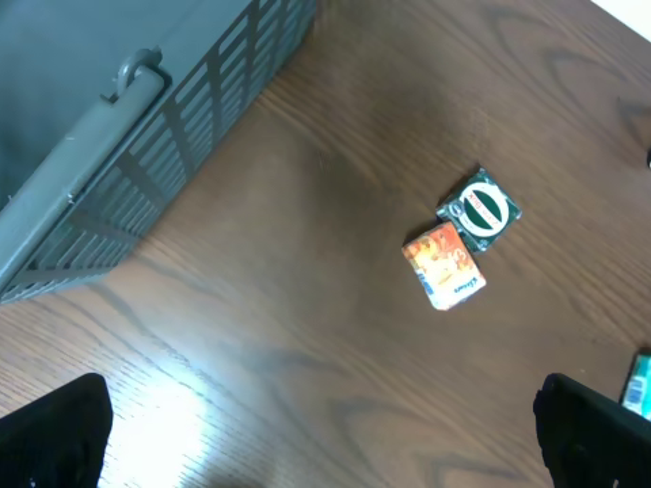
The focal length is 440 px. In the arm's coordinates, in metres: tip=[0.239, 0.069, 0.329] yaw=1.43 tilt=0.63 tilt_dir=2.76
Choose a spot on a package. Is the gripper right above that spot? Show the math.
Package: pixel (438, 255)
Going straight down, the gripper lands at: (257, 330)
Error right in the picture ~ 0.170 m
Error up in the picture ~ 0.073 m
Picture right, in the arm's axes = (cos(yaw), sin(yaw)) = (cos(1.43), sin(1.43)) = (0.140, 0.990)
Picture up, in the arm's axes = (-sin(yaw), cos(yaw)) = (-0.990, 0.140)
Move = error right * picture right + error up * picture up = 0.170 * (0.140, 0.990) + 0.073 * (-0.990, 0.140) = (-0.048, 0.179) m
Target = tip + move = (0.239, 0.069) + (-0.048, 0.179) = (0.191, 0.248) m
Distance to move = sqrt((-0.048)**2 + 0.179**2) = 0.185 m
Lined up (within 0.02 m)? 0.185 >= 0.02, so no
